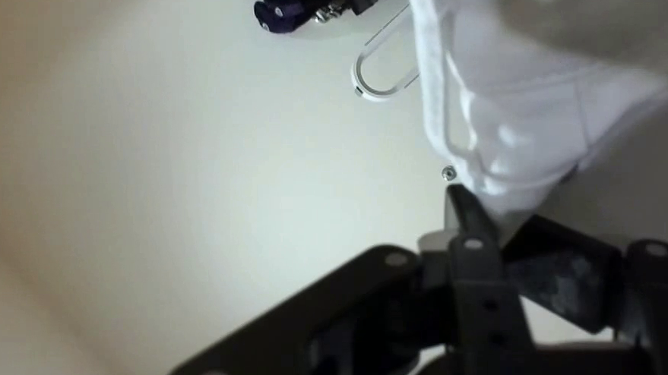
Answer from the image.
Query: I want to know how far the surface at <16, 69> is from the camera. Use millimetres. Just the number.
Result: 2401
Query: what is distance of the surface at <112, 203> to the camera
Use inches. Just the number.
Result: 93.2
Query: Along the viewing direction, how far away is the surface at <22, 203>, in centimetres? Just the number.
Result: 239.2
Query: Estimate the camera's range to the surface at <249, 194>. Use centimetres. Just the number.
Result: 233.6
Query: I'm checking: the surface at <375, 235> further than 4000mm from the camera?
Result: No.
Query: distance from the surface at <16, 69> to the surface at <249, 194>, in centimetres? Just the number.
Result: 108.9
